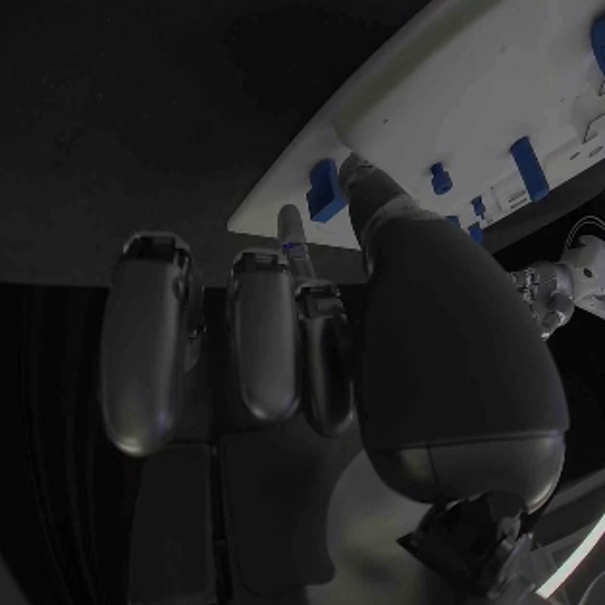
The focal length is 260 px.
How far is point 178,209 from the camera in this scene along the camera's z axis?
16.8cm

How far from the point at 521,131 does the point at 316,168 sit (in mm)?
144

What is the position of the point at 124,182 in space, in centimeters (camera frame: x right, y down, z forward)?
(-11.1, -5.2, 13.2)

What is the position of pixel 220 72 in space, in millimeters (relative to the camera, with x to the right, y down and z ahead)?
(-39, -76, 90)

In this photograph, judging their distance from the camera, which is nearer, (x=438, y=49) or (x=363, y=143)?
(x=438, y=49)

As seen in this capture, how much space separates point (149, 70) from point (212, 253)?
0.541 ft

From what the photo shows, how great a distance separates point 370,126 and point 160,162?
116mm

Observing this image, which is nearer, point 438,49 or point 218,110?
point 438,49

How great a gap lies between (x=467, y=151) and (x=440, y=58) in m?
0.08

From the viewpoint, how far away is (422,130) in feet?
0.36

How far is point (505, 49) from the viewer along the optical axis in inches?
2.52

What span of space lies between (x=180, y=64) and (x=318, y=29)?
0.193 feet

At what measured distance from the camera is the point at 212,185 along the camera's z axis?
156 mm

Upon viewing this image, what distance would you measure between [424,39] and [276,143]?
90 millimetres

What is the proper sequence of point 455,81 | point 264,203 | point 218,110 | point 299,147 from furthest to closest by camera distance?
1. point 264,203
2. point 299,147
3. point 218,110
4. point 455,81

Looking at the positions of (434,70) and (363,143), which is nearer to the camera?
(434,70)

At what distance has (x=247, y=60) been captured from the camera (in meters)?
0.09

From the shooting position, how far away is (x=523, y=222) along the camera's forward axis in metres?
0.41

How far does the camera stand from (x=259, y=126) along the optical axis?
0.400 ft

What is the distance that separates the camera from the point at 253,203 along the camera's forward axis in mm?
172

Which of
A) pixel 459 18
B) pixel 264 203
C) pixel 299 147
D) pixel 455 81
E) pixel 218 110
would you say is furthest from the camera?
pixel 264 203

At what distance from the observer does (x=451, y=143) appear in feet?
0.40

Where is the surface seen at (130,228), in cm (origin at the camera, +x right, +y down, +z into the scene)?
(-13.3, -3.9, 17.3)
